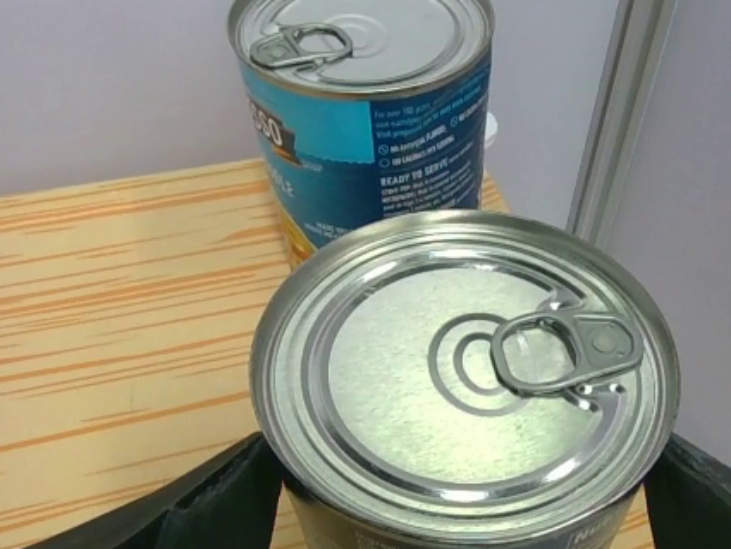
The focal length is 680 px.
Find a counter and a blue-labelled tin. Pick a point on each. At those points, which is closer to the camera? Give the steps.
Counter: at (64, 338), depth ≈ 26.8 cm
Blue-labelled tin: at (362, 69), depth ≈ 20.7 cm
Comparison: 20.7 < 26.8
Closer to the camera: blue-labelled tin
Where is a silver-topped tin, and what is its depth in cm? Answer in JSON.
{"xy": [465, 393], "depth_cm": 12.9}
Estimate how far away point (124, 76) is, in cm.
40.4
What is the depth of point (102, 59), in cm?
39.2
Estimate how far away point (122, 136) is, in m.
0.431
